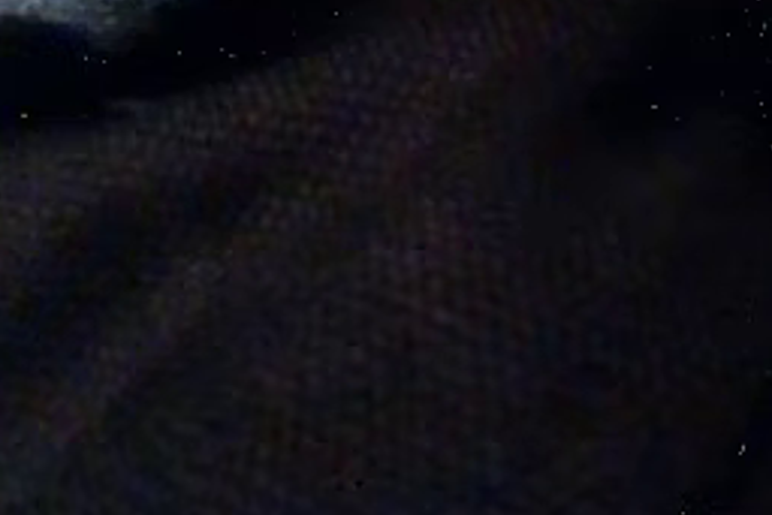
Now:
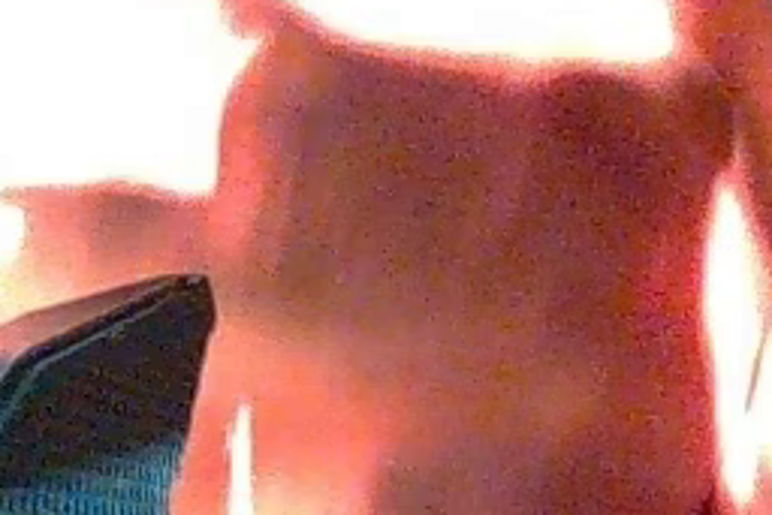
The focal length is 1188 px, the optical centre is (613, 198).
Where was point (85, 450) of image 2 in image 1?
on the gripper
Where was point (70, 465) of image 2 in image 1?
on the gripper
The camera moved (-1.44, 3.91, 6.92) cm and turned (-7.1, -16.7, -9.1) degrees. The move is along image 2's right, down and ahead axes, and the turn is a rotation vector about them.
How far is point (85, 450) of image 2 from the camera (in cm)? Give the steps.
Match in image 1: it moves with the camera, so can't triangulate
Depth ≈ 9.0 cm
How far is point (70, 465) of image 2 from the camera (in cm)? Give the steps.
Match in image 1: it moves with the camera, so can't triangulate
Depth ≈ 8.8 cm
